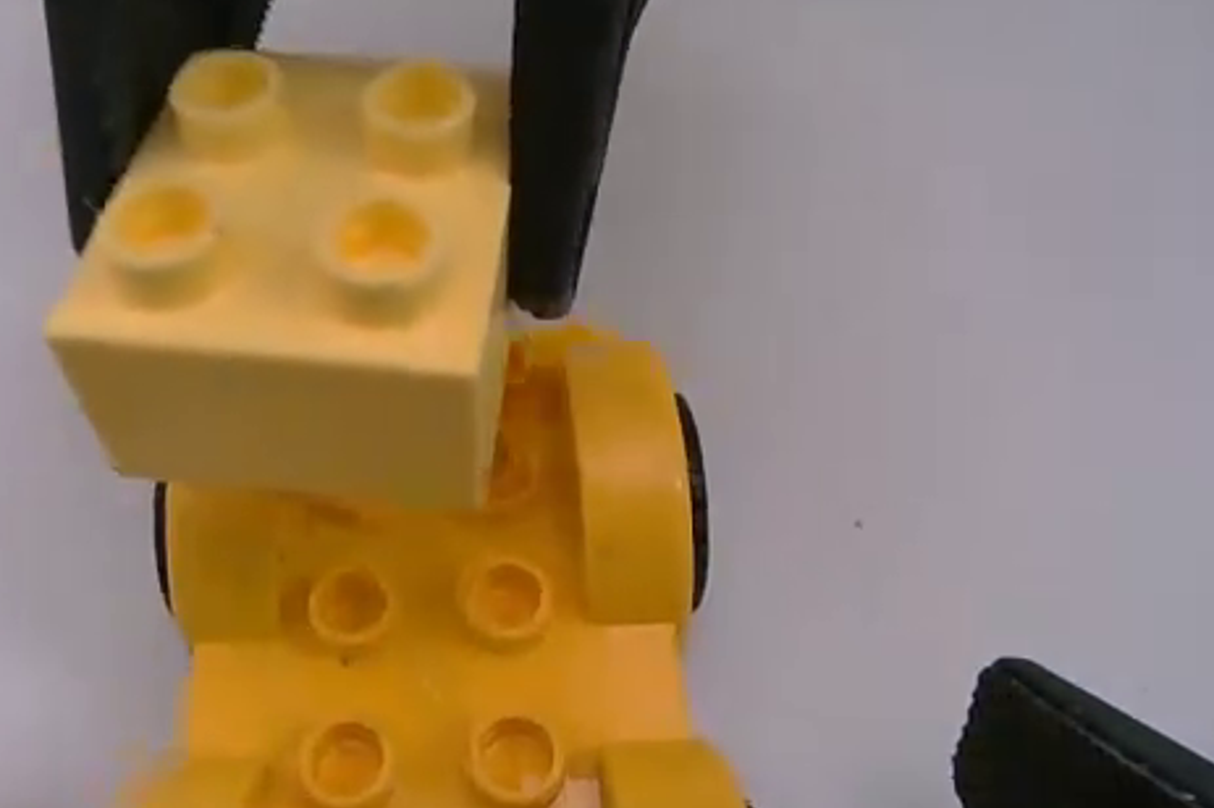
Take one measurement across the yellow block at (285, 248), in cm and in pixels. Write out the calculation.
Physical size ~ 4.0 cm
Opposite edges: (261, 485), (305, 55)
Size in pixels = sqrt((305 - 261)**2 + (485 - 55)**2) = 432 px
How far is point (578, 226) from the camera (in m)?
0.086
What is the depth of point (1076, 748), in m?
0.077
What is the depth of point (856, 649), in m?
0.129
